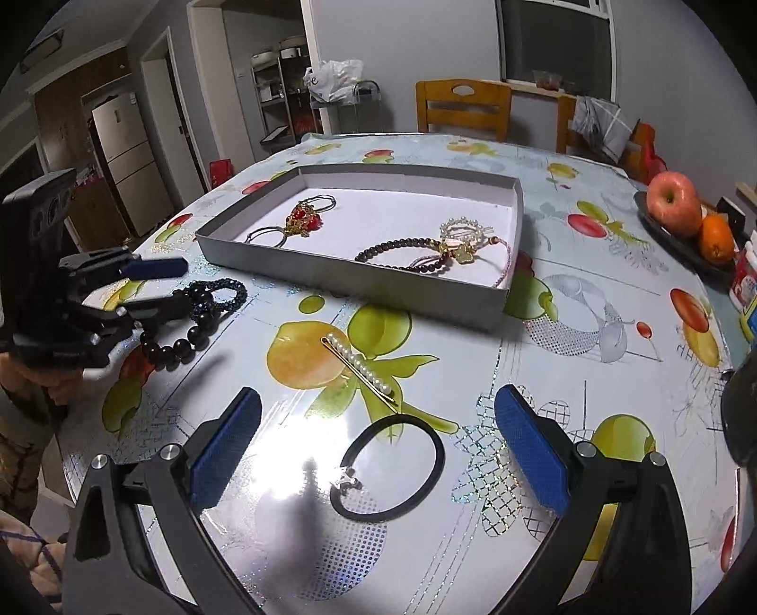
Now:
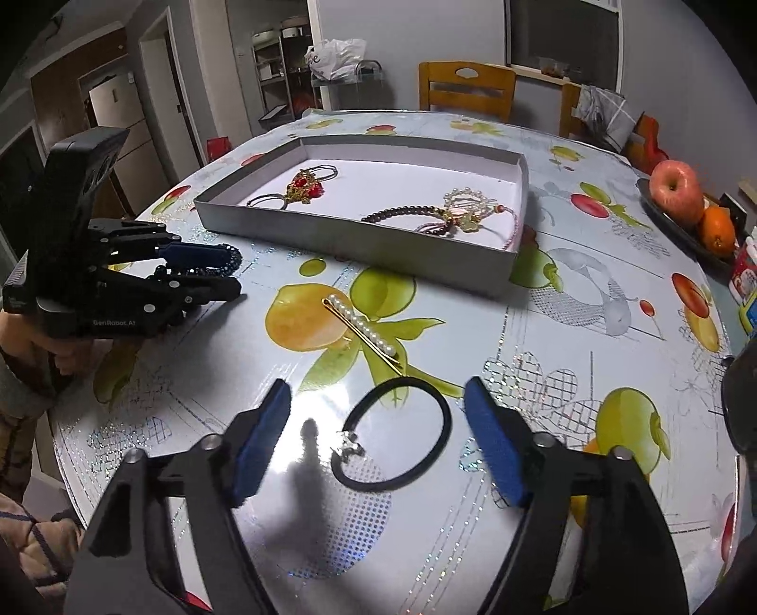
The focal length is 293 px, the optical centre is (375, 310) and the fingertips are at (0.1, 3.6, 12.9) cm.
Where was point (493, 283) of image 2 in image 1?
[488, 316]
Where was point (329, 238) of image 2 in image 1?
[327, 275]
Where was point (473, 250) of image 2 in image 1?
[466, 288]
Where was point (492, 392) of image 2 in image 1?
[485, 427]
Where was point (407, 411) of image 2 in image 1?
[401, 446]
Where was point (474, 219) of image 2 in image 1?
[469, 251]
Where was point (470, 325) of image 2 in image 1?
[464, 360]
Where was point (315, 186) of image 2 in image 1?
[314, 218]
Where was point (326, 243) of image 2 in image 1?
[324, 280]
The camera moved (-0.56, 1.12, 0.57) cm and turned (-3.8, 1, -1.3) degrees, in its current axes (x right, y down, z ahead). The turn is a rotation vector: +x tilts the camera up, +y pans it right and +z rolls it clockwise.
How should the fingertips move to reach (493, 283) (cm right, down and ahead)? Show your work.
Same point in image 1: (488, 316)
Lens distortion: too large to triangulate
Depth ≈ 16.1 cm
Right of the camera ≈ 7.0 cm
Down from the camera ≈ -1.6 cm
Offset = (right, down, depth) - fingertips = (7.0, -1.6, 16.1) - (0.1, 3.6, 12.9) = (6.9, -5.2, 3.2) cm
Between the fingers? no
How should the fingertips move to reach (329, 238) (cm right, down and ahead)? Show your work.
Same point in image 1: (327, 275)
Lens distortion: too large to triangulate
Depth ≈ 19.3 cm
Right of the camera ≈ -3.1 cm
Down from the camera ≈ -4.9 cm
Offset = (right, down, depth) - fingertips = (-3.1, -4.9, 19.3) - (0.1, 3.6, 12.9) = (-3.2, -8.5, 6.4) cm
Between the fingers? no
